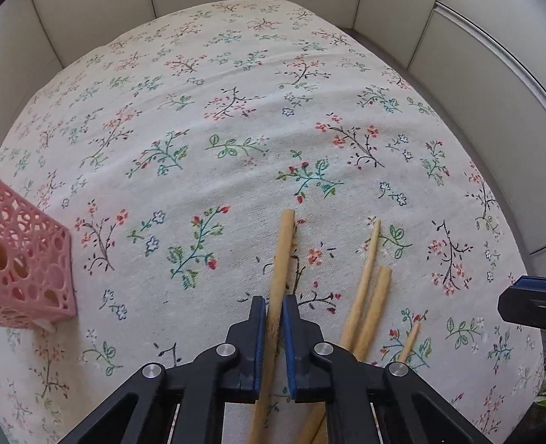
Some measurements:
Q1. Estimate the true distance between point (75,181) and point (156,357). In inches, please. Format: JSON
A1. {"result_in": 6.6}

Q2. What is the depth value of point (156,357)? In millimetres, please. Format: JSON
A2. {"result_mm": 112}

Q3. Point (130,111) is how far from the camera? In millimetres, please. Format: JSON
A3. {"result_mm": 197}

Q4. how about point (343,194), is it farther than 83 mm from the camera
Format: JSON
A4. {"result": true}

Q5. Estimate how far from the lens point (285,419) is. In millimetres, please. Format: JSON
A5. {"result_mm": 102}

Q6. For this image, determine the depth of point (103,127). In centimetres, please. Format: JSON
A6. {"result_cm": 19.0}

